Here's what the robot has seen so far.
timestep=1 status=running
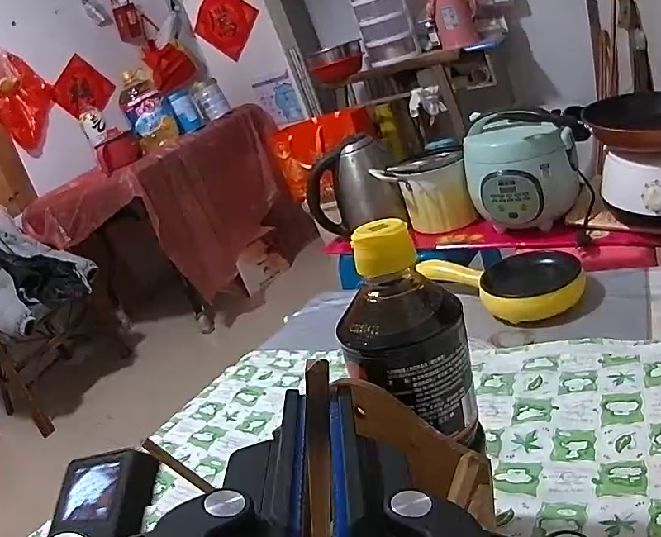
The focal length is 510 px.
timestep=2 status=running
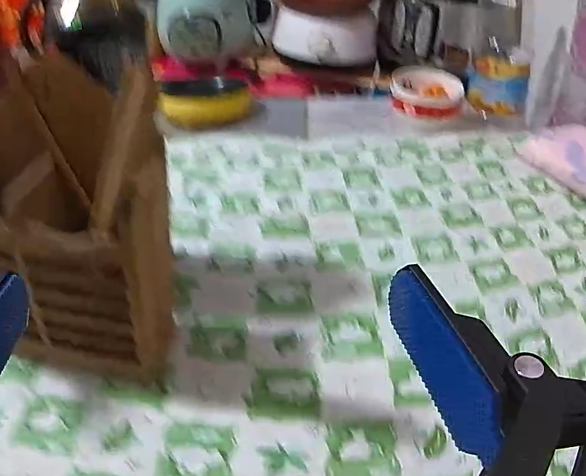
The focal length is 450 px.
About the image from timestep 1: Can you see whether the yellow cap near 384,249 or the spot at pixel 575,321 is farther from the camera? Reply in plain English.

That would be the spot at pixel 575,321.

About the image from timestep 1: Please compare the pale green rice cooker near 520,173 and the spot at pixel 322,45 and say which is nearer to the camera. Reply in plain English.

The pale green rice cooker near 520,173 is in front.

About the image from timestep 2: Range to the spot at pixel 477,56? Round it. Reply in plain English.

About 0.7m.

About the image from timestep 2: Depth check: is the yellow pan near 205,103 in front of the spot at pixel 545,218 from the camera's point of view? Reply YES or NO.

NO

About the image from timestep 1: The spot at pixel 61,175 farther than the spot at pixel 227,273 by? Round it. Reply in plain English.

About 0.3m.

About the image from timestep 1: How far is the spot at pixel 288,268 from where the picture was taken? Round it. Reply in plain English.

It's roughly 2.4m from the lens.

